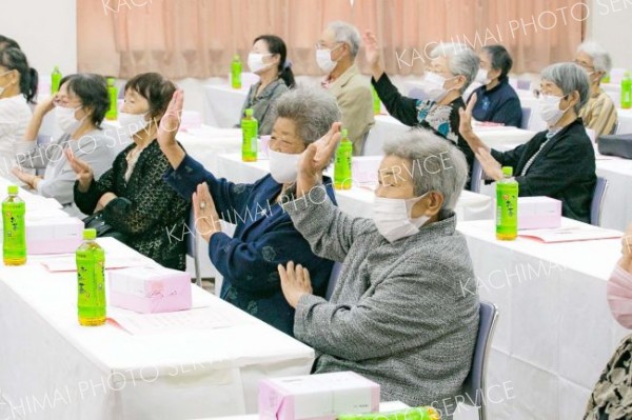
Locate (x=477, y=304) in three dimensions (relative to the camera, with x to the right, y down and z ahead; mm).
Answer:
(345, 202, 3299)

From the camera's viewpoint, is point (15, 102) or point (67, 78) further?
point (15, 102)

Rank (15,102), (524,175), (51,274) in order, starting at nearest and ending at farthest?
(51,274), (524,175), (15,102)

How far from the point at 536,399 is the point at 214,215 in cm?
100

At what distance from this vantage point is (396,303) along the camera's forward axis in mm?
3207

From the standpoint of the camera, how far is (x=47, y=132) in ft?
25.7

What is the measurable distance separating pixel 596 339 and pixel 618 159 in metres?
2.41

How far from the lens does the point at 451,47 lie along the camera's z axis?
7.00 metres

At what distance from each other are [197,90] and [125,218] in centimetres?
569

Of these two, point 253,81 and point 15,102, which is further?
point 253,81

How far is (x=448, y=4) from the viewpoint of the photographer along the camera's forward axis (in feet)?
38.2

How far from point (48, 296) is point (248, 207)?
0.85 metres

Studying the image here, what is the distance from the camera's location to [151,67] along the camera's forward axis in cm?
1049

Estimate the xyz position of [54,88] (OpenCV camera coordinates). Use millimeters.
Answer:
(-1460, -676, 8618)

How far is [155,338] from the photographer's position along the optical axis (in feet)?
10.3

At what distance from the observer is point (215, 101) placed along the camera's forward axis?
32.5ft

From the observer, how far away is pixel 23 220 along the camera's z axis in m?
4.01

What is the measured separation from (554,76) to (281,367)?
2.92 m

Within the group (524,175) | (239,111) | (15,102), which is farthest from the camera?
(239,111)

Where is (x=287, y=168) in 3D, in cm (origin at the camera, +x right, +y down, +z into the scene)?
(-8, -11, 401)

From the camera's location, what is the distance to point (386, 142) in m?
3.42

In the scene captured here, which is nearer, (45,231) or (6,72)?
(45,231)

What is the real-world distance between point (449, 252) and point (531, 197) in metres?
1.67
